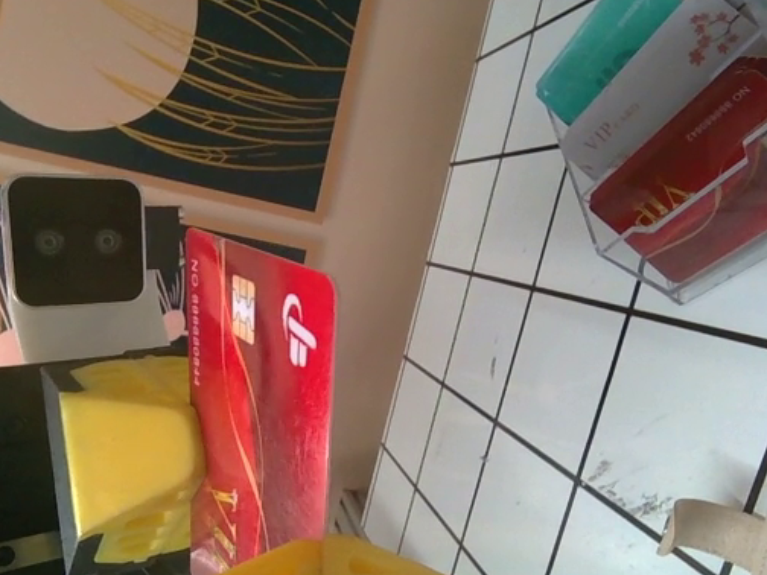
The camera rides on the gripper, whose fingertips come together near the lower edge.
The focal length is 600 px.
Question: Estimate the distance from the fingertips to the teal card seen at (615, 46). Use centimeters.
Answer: I'd put it at 29.0 centimeters.

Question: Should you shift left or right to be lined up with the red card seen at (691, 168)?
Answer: Confirmed: right.

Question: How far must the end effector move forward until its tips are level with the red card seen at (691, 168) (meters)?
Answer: 0.185 meters ahead.

